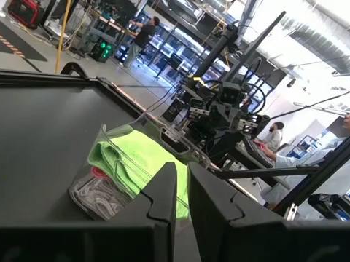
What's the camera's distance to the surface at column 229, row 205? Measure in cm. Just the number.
7
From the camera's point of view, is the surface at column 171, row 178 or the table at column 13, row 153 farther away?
table at column 13, row 153
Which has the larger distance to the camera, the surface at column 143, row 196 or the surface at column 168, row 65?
surface at column 168, row 65
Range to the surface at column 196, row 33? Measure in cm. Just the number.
449
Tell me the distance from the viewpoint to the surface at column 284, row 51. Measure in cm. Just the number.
429
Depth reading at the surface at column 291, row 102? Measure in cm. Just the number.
432
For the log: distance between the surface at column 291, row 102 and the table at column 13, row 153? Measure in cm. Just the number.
465
